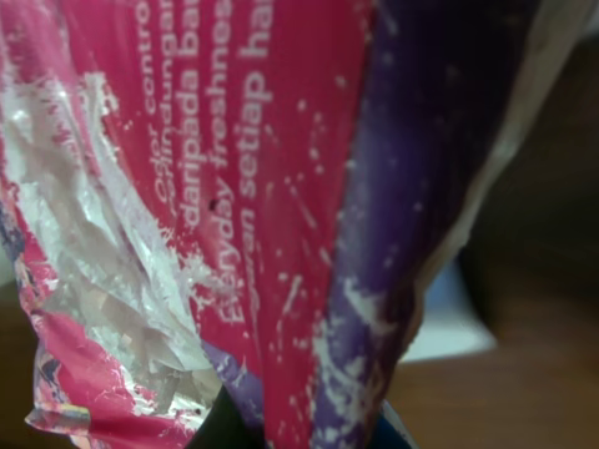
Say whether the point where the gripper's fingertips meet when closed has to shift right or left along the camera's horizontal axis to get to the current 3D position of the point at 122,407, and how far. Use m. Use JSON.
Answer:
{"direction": "left", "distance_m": 0.044}

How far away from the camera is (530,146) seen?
0.232 metres

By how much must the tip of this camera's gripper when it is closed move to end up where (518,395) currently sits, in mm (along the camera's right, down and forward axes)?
(107, 46, 98)

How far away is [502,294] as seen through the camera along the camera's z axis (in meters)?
0.212

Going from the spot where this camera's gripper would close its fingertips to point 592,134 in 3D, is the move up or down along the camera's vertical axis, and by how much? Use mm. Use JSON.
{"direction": "up", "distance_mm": 82}

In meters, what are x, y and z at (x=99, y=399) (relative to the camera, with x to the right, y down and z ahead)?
(-0.056, 0.049, 0.111)

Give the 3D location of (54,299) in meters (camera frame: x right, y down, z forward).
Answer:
(-0.067, 0.021, 0.107)

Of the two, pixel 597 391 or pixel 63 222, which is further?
pixel 597 391

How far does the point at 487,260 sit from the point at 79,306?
0.199 m

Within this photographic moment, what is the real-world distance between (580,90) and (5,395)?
644 mm

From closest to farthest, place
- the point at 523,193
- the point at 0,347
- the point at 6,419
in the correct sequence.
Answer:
the point at 523,193 < the point at 6,419 < the point at 0,347

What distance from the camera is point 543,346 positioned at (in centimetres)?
19.5

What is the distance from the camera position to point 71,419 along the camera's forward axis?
0.384ft

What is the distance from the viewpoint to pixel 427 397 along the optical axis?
0.215 meters

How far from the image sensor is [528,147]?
0.232 meters

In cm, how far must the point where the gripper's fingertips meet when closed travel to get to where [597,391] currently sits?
16.1

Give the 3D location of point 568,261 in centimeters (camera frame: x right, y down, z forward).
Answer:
(13.1, 1.8, 20.2)

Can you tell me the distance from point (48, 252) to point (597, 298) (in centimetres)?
22.1

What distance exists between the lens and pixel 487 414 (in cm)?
19.7

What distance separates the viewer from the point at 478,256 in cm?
22.6

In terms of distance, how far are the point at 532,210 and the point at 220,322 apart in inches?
8.08

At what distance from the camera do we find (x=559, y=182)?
0.709 ft

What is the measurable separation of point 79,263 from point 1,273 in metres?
0.620

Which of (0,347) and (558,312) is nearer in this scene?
(558,312)

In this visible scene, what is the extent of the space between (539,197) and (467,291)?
0.062 m

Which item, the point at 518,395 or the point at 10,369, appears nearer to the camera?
the point at 518,395

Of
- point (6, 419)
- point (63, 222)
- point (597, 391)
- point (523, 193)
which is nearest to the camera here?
point (63, 222)
